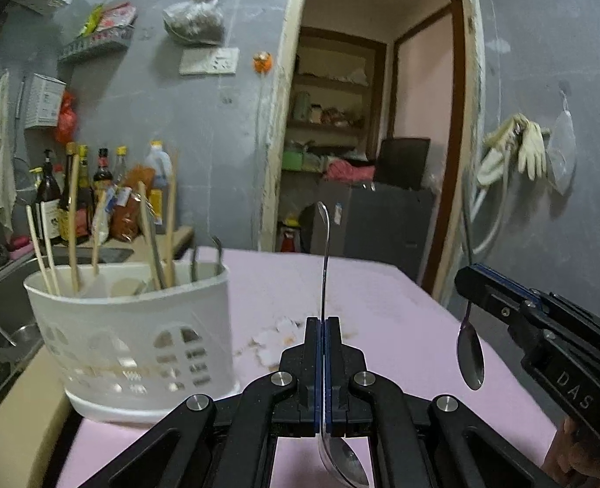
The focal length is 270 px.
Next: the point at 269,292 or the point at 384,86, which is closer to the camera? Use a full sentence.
From the camera's viewpoint, the closer of the point at 269,292 and the point at 384,86 is the point at 269,292.
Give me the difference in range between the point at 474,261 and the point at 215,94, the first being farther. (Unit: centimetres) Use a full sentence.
The point at 474,261 is farther from the camera than the point at 215,94 by 26.4 centimetres.
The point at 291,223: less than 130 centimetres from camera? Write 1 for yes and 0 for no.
0
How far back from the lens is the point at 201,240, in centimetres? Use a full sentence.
From where the picture was taken, the point at 201,240 is about 77.6 centimetres away.
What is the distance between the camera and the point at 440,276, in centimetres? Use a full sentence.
Looking through the camera, the point at 440,276 is about 97.5 centimetres away.
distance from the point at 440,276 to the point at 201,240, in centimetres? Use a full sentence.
Taking depth into account, the point at 440,276 and the point at 201,240 are 90.2 centimetres apart.
